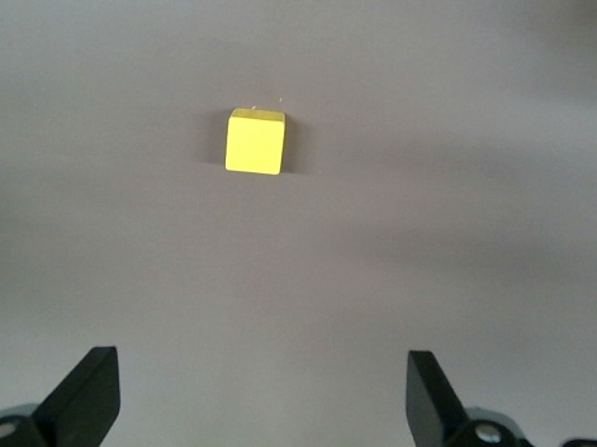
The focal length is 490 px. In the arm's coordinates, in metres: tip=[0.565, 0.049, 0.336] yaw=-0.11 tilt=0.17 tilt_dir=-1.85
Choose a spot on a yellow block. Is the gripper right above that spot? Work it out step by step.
Yellow block: pixel (255, 134)
Going straight down, the gripper lands at: (294, 151)
Error right in the picture ≈ -0.033 m
Error up in the picture ≈ 0.026 m
Picture right, in the arm's axes = (cos(yaw), sin(yaw)) = (cos(-0.11), sin(-0.11)) = (0.994, -0.110)
Picture up, in the arm's axes = (-sin(yaw), cos(yaw)) = (0.110, 0.994)
Move = error right × picture right + error up × picture up = -0.033 × (0.994, -0.110) + 0.026 × (0.110, 0.994) = (-0.030, 0.029) m
New position = tip + move = (0.565, 0.049) + (-0.030, 0.029) = (0.535, 0.078) m
Distance to move = √((-0.030)² + 0.029²) = 0.042 m
Lined up (within 0.02 m)? 0.042 ≥ 0.02, so no
